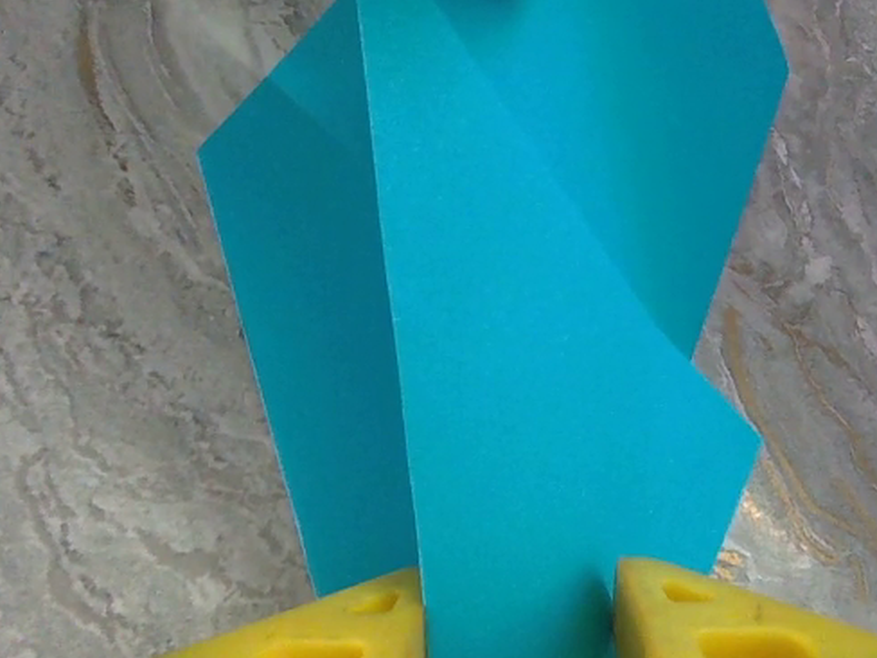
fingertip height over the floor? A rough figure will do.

2 cm

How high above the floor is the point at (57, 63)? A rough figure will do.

0 cm

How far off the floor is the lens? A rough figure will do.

12 cm

